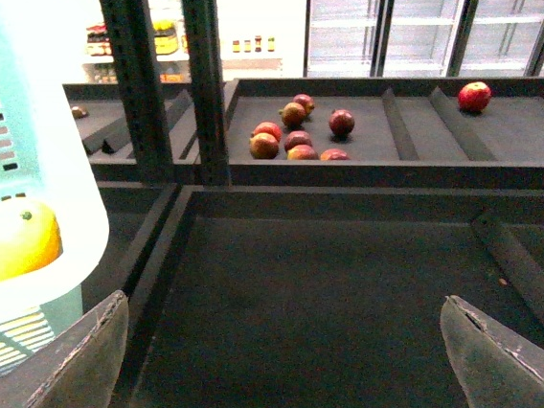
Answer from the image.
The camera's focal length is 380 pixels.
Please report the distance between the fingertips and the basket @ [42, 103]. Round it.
10 in
